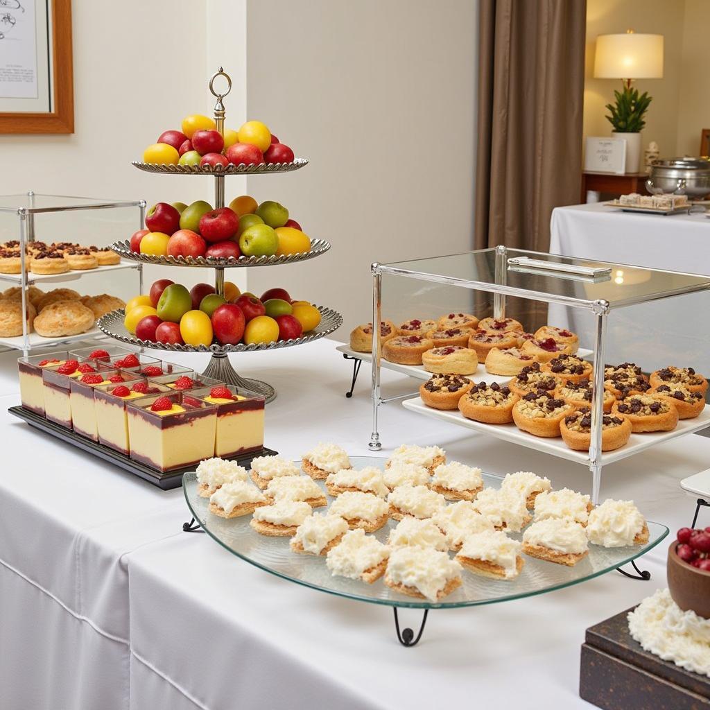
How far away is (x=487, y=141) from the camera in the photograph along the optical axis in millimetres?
3844

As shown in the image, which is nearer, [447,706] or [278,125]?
[447,706]

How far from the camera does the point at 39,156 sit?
8.79 feet

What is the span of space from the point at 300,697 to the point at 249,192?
8.03 ft

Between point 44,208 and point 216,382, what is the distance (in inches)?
26.9

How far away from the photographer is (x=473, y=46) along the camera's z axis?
12.4ft

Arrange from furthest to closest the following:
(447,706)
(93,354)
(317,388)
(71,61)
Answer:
(71,61) > (317,388) > (93,354) > (447,706)

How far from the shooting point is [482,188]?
3.86 m

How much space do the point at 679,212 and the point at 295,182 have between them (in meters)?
1.31

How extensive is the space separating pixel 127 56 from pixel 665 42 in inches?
130

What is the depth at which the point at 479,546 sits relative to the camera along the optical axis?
33.6 inches

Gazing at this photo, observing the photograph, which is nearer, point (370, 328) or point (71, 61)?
point (370, 328)

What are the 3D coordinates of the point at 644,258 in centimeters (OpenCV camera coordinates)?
(92, -31, 292)

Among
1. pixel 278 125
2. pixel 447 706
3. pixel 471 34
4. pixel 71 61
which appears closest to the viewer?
pixel 447 706

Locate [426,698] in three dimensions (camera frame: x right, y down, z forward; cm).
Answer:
(6, 28, 75)

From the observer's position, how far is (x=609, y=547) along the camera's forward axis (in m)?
0.90

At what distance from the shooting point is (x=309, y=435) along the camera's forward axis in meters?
1.48

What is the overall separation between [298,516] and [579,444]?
40cm

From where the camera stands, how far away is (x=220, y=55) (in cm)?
301

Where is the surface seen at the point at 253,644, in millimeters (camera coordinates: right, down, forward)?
(-94, 268, 850)

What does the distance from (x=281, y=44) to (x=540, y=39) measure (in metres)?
1.20

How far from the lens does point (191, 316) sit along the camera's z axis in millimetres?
1488

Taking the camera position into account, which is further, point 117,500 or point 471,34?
point 471,34
